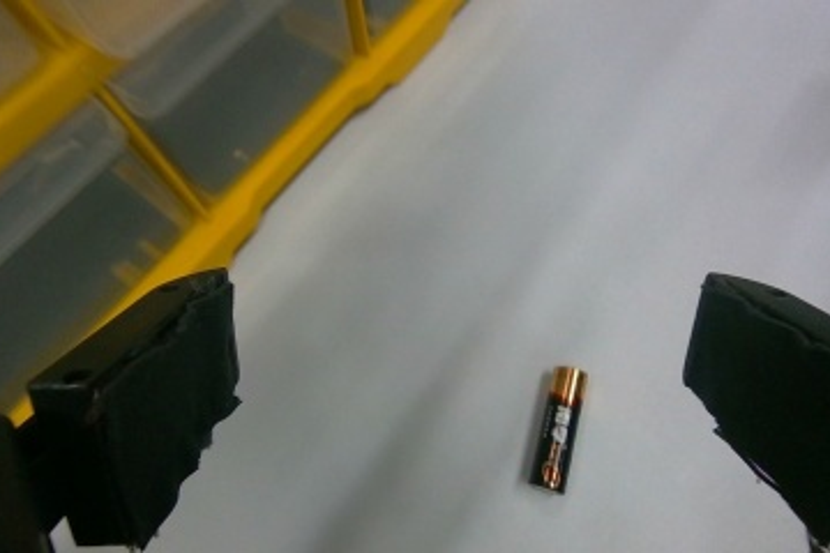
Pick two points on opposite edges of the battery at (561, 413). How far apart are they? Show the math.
True span ≈ 5.0 cm
Opposite edges: (546, 488), (571, 366)
Span in pixels = √((571 − 546)² + (488 − 366)²) = 125 px
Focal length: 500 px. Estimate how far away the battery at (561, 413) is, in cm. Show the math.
Distance = focal length × true span / span in pixels = 500 × 5.0 / 125 = 20.0 cm
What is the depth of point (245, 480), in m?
0.206
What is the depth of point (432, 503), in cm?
20.0
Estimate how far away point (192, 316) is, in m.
0.079
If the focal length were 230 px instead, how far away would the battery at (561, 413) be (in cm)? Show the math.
Distance = focal length × true span / span in pixels = 230 × 5.0 / 125 = 9.2 cm
